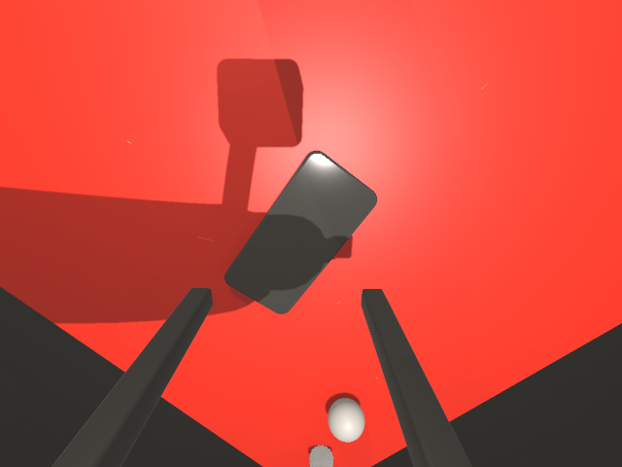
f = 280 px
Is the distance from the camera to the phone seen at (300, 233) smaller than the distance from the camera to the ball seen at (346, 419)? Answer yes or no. Yes.
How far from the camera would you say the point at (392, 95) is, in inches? Roughly 8.4 inches.
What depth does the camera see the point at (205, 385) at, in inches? 12.1 inches.
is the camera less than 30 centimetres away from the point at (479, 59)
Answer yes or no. Yes.
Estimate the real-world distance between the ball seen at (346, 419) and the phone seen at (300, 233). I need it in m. Roughly 0.201 metres.
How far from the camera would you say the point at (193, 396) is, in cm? Looks like 31.2 centimetres.
